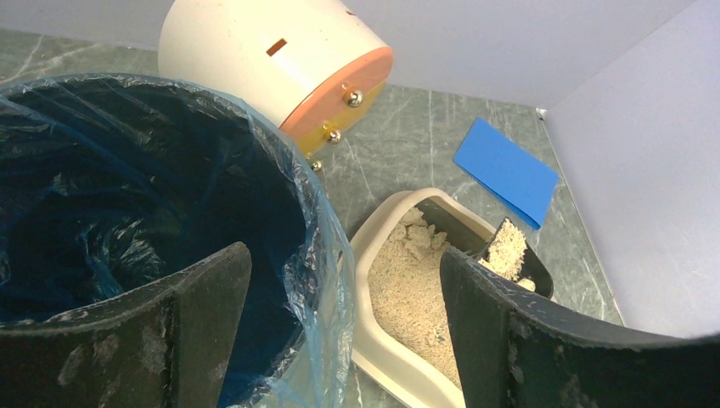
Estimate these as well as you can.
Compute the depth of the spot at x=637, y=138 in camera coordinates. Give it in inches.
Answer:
30.2 in
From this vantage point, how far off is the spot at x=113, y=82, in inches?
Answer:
9.7 in
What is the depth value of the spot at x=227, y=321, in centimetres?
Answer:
12.2 cm
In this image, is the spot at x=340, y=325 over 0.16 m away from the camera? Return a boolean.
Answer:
True
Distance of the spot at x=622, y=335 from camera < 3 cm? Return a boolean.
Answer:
False
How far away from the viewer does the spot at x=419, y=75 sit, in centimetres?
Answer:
75.1 cm
